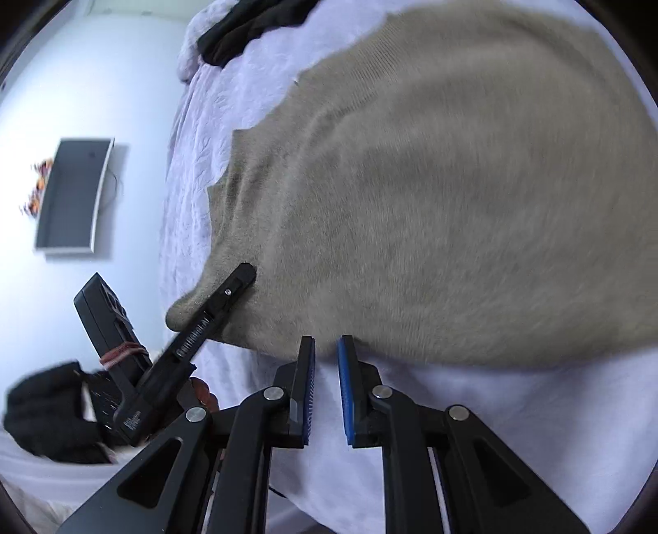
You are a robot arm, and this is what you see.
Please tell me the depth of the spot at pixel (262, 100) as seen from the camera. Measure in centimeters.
27.0
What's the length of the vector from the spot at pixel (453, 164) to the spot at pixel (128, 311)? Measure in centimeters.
154.9
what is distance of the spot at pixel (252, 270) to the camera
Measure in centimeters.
23.8
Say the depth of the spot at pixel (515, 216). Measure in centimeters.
10.5
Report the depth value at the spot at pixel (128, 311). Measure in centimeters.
110.3
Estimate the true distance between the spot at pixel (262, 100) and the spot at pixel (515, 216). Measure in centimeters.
32.0
